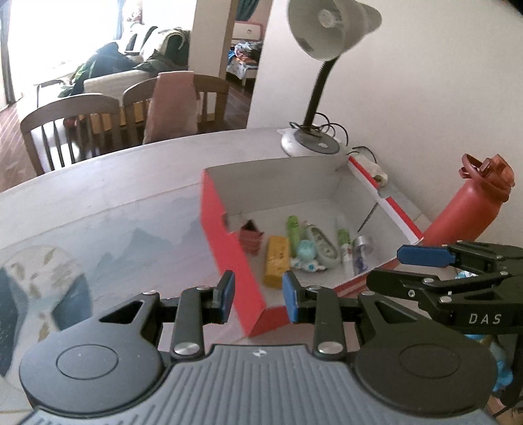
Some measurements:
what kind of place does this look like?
it looks like a room in a home, with a table and wooden chairs.

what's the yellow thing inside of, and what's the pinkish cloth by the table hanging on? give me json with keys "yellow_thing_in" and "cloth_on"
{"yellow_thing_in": "open box", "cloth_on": "wooden chair"}

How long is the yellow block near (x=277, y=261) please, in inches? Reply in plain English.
around 3.1 inches

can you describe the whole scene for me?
a black gripper reaches over a pale table with an open red-sided box holding a few small items, including something yellow and something green. a lamp stands behind the box and a red bottle-shaped object is off to the right. wooden chairs sit at the far side of the table, with a bright window further back.

